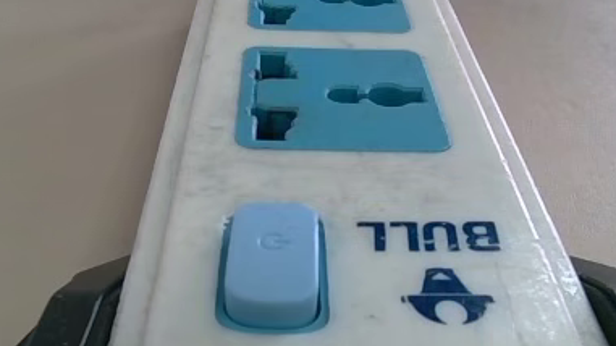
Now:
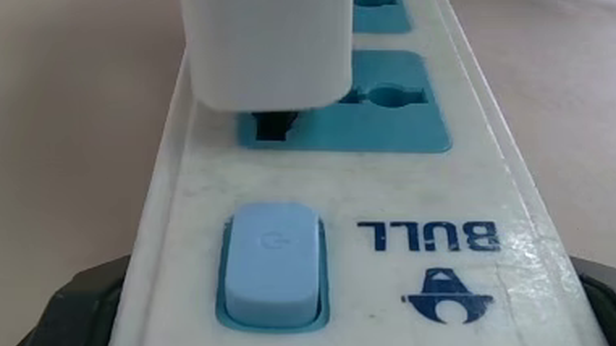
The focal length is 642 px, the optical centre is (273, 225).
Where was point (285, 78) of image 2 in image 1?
moved
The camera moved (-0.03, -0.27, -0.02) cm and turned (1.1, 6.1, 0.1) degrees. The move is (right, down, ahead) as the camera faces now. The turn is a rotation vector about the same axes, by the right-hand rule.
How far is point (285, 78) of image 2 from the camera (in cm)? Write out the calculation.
In image 1: it moved, so can't triangulate
Estimated depth: about 8.9 cm
